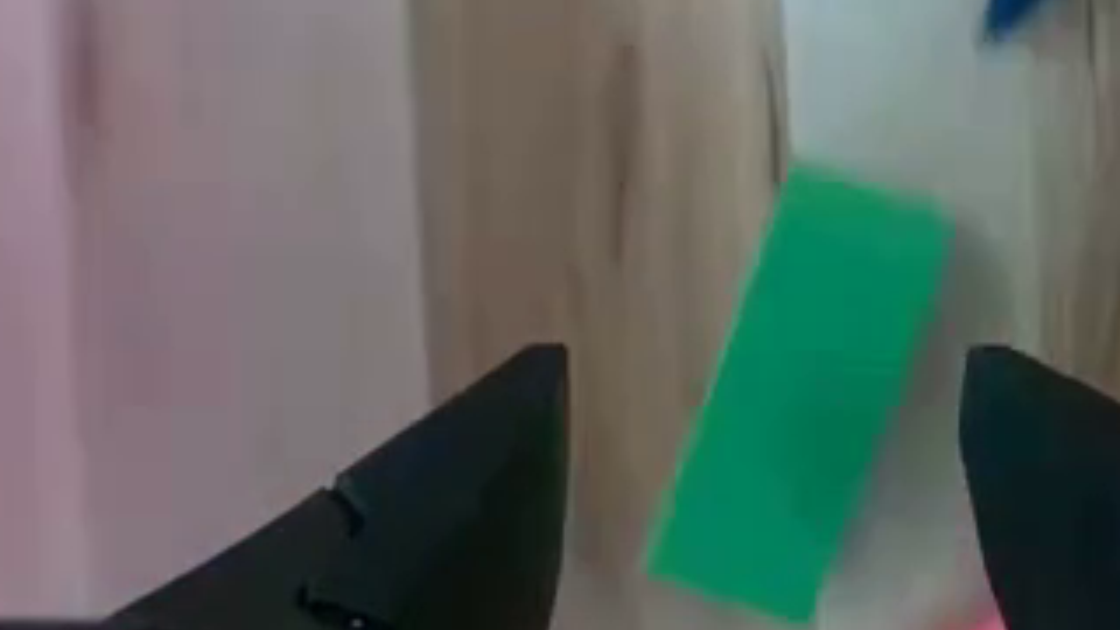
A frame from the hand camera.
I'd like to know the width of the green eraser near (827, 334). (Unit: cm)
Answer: 1.9
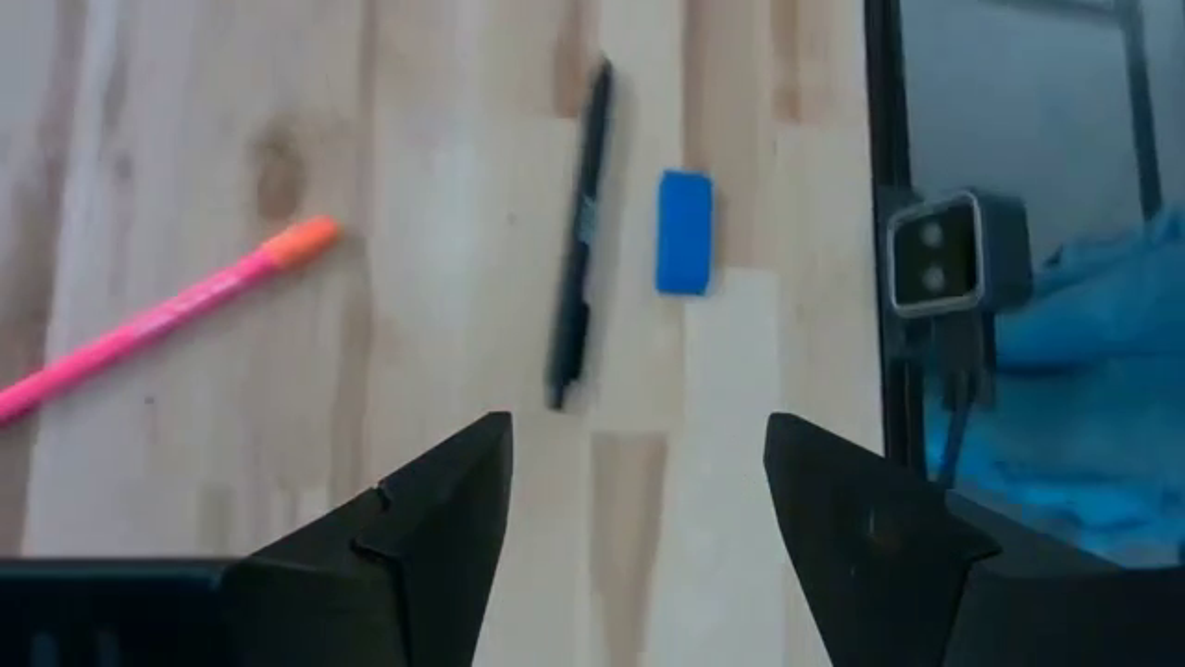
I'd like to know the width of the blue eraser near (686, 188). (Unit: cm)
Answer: 2.4
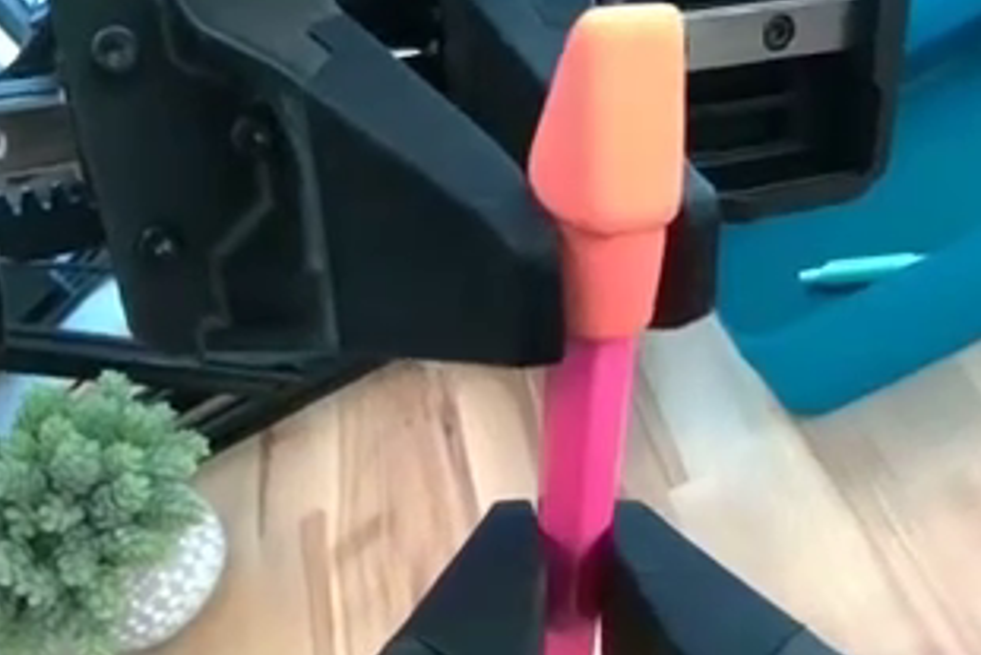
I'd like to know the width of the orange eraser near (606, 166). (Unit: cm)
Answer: 1.3
